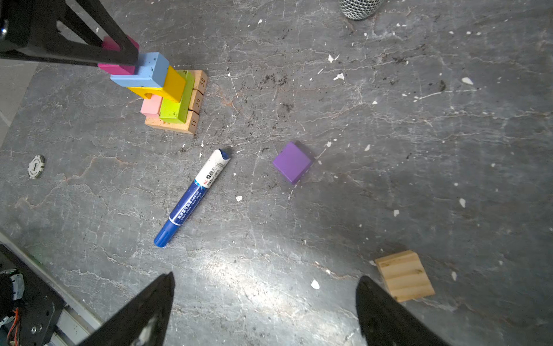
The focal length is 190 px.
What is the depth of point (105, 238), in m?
0.269
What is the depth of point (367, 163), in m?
0.189
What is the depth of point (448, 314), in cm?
15.4
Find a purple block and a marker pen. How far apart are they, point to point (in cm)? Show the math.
Purple block: pixel (292, 162), depth ≈ 19.5 cm
Marker pen: pixel (219, 159), depth ≈ 21.7 cm
Gap in the image plane ≈ 7.9 cm
Depth gap = 21.7 - 19.5 = 2.2 cm
Total distance = sqrt(gap in the image plane^2 + depth gap^2) = sqrt(7.9^2 + 2.2^2) = 8.2 cm
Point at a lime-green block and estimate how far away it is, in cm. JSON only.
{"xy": [173, 111], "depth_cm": 23.3}
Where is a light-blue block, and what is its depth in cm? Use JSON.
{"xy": [152, 65], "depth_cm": 19.4}
